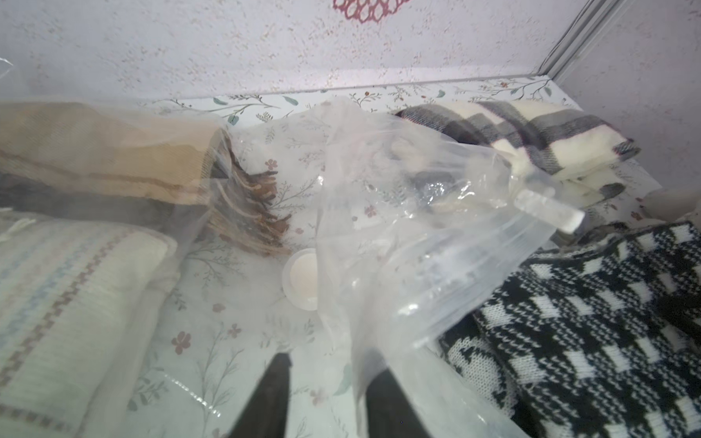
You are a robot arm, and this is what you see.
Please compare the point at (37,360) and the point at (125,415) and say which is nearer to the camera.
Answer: the point at (37,360)
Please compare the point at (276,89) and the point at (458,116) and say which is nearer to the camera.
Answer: the point at (458,116)
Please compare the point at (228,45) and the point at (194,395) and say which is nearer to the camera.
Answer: the point at (194,395)
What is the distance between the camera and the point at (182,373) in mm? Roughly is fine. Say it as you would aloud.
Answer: two hundred seven millimetres
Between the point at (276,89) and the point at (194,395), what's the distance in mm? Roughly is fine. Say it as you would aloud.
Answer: four hundred two millimetres
